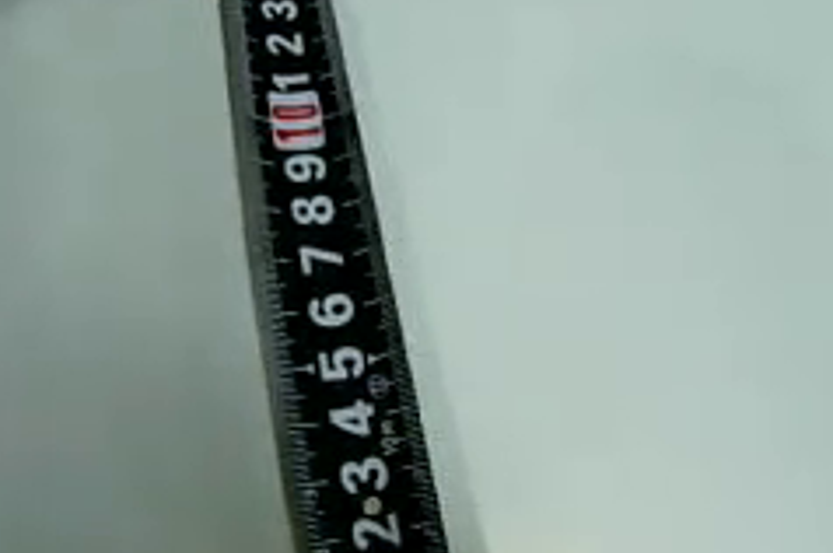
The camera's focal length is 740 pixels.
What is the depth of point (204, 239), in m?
0.148
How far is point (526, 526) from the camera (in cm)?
12.7
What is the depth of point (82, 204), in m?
0.152
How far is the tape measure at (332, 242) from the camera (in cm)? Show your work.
True span ≈ 2.1 cm
Edge pixels: (255, 258), (378, 234)
Apparent span = √((378 - 255)² + (258 - 234)²) = 125 px
Depth = focal length × true span / apparent span = 740 × 2.1 / 125 = 12.4 cm
